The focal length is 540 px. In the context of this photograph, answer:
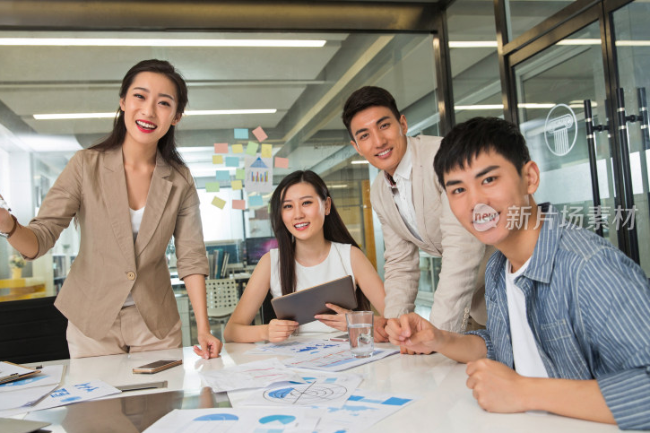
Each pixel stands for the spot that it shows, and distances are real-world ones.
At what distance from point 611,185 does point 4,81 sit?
3.60 meters

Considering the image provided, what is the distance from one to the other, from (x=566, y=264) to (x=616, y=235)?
6.15 feet

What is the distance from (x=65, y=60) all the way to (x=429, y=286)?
3935 millimetres

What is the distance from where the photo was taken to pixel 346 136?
403cm

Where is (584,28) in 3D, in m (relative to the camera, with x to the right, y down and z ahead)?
(1.31, -0.95, 2.75)

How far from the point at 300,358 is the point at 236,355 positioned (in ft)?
0.87

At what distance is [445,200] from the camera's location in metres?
1.73

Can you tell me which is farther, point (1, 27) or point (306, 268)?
point (1, 27)

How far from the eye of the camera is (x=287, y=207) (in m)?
2.29

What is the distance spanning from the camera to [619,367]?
0.93 m

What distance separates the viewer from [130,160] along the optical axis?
1.90 m

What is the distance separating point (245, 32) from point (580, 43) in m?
2.12

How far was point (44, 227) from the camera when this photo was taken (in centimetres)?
173

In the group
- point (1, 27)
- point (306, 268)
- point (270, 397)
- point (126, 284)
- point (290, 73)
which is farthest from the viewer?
point (290, 73)

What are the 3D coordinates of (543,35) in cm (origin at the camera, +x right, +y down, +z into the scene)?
(121, -100, 299)

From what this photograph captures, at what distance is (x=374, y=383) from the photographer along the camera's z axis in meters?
1.16

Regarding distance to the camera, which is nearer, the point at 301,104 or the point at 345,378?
the point at 345,378

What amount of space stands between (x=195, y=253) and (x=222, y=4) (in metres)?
2.28

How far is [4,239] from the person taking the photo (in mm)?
3362

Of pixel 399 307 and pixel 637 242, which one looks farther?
pixel 637 242

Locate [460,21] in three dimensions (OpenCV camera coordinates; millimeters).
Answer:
(948, -1370, 3791)

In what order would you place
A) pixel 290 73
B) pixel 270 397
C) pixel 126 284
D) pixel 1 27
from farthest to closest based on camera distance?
pixel 290 73 > pixel 1 27 > pixel 126 284 > pixel 270 397

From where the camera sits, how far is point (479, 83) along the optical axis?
3657 mm
